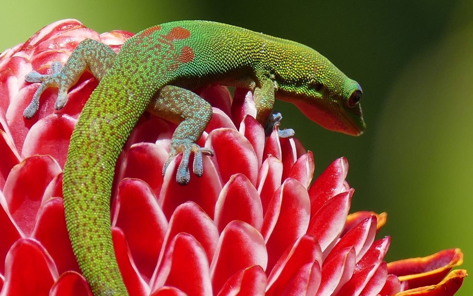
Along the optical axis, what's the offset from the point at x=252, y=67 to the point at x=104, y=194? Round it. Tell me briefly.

Roughly -7 cm.

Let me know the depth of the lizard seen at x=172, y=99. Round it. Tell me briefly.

Somewhere near 16 cm.

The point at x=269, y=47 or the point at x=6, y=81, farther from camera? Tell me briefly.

The point at x=269, y=47 is deeper.

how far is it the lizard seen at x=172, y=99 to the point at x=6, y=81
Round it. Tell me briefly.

4 cm or so.

